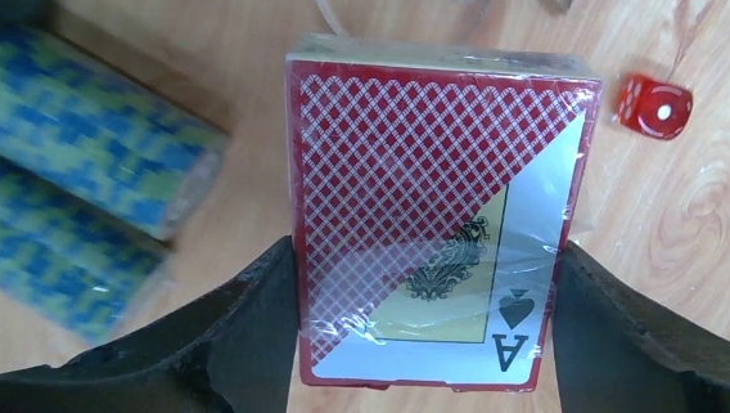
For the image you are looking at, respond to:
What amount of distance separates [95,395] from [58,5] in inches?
7.15

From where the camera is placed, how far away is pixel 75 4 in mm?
194

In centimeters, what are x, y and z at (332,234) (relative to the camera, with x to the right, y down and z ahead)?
(-0.7, 0.6, 12.9)

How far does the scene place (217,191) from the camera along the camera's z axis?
21.3 cm

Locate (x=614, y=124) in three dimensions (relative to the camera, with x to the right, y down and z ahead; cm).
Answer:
(8.6, -2.8, 18.1)

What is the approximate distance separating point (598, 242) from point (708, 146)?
51 mm

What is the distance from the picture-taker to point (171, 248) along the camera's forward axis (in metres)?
0.224

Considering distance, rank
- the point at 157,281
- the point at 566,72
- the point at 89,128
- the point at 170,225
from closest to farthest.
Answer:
the point at 566,72 → the point at 89,128 → the point at 170,225 → the point at 157,281

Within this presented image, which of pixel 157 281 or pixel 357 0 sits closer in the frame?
pixel 357 0

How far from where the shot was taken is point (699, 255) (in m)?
0.194

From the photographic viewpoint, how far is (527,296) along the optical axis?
0.438 ft

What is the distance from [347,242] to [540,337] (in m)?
0.056

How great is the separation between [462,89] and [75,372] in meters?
0.079

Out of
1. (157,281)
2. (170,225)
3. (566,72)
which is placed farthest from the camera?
(157,281)

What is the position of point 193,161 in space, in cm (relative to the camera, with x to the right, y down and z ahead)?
(-5.1, -1.4, 17.5)

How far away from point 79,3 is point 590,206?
18.8cm

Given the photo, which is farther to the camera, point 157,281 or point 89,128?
point 157,281

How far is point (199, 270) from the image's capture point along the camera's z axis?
0.227 m

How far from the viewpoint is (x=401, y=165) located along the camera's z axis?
0.119m

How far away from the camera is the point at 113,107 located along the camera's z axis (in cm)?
17.3

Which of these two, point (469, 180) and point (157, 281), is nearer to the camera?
point (469, 180)

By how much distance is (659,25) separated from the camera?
16.7 cm

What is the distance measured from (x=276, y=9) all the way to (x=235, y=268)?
9.9 cm
